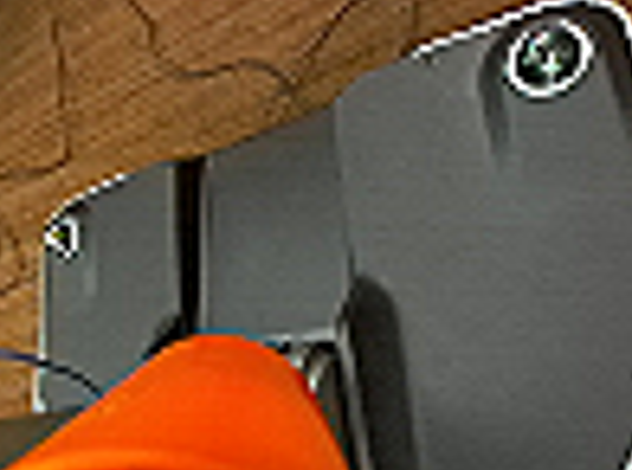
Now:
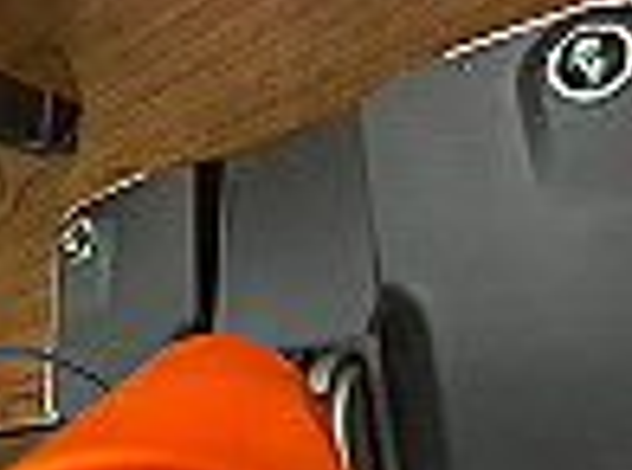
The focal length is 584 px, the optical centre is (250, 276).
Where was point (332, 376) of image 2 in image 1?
[306, 361]
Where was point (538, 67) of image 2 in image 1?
[499, 64]
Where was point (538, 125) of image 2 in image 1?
[498, 120]
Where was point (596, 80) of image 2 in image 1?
[551, 76]
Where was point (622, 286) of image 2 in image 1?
[577, 274]
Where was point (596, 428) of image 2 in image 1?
[553, 410]
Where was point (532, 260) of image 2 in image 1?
[493, 251]
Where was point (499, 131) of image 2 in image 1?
[462, 128]
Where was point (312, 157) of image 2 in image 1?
[289, 155]
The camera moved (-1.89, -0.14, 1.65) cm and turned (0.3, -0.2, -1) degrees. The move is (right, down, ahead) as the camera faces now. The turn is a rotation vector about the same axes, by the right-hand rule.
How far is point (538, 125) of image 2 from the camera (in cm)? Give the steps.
In image 1: (498, 120)
Lens distortion: small
With the camera's turn undone = (498, 120) rotated by (-0.3, 0.2, 1) degrees = (503, 127)
Disparity in x = 503 - 538 = -35 px
Pixels from centre = 503 - 250 = 253 px
Depth = (focal length × move right - pixels from centre × move ahead) / disparity = (584 × (-1.89) - 253 × 1.65) / (-35) = (-1103.76 - 417.45) / (-35) = -1521.21 / (-35) = 43.5 cm
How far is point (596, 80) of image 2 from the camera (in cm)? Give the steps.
In image 1: (551, 76)
Lens distortion: small
With the camera's turn undone = (551, 76) rotated by (-0.3, 0.2, 1) degrees = (556, 84)
Disparity in x = 556 - 596 = -40 px
Pixels from centre = 556 - 250 = 306 px
Depth = (focal length × move right - pixels from centre × move ahead) / disparity = (584 × (-1.89) - 306 × 1.65) / (-40) = (-1103.76 - 504.9) / (-40) = -1608.66 / (-40) = 40.2 cm
